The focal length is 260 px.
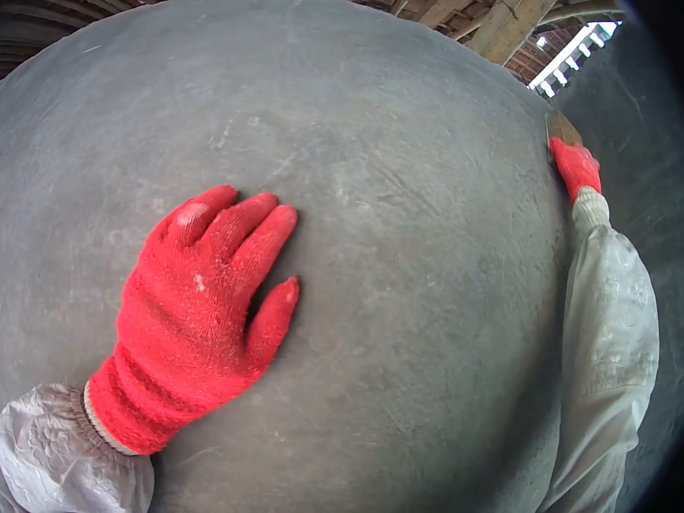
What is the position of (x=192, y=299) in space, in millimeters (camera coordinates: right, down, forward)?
(-73, 21, 113)

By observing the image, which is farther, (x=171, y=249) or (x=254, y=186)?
(x=254, y=186)

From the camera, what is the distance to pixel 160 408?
92mm

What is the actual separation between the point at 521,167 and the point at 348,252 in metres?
0.278

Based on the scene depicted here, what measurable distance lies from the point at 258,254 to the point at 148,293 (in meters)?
0.066

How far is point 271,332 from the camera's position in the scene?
139mm

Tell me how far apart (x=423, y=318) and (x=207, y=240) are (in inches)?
6.24

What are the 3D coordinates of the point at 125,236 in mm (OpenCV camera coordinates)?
(-162, -17, 148)

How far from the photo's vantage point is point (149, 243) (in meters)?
0.120

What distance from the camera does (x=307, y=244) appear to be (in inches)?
7.20

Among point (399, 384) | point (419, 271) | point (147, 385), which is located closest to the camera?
point (147, 385)

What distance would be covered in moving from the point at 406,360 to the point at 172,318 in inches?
6.20

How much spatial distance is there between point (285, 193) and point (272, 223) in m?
0.043

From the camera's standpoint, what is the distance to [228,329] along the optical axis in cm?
11.8

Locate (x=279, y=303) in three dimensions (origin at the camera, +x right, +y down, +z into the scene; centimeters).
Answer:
(-3.7, 2.7, 15.0)

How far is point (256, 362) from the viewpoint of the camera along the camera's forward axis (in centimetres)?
12.9

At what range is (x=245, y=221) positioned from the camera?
0.143m

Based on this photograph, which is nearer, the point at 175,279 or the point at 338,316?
the point at 175,279

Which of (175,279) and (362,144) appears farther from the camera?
(362,144)

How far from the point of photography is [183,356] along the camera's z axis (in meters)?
0.102

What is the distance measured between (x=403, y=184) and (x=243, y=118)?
151 mm

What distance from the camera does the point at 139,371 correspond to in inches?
3.69

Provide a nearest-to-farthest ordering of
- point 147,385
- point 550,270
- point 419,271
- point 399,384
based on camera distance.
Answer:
point 147,385 → point 399,384 → point 419,271 → point 550,270
